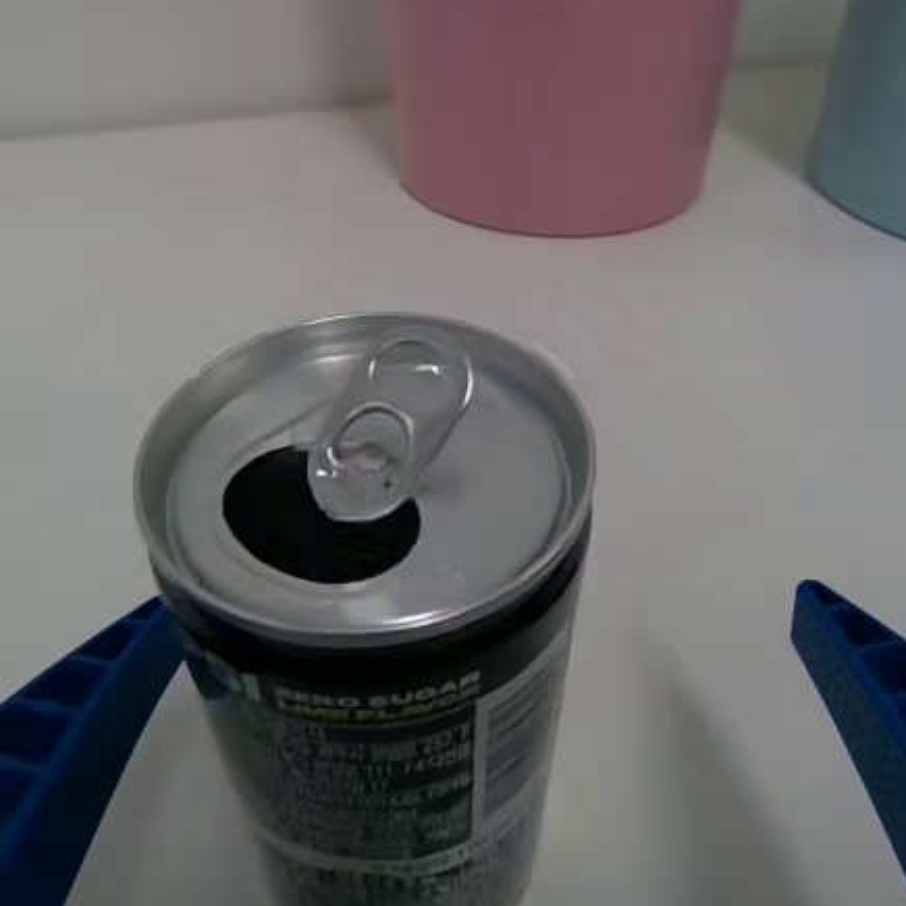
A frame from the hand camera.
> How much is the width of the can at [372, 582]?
4.6 cm
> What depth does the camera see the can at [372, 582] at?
8.3 cm
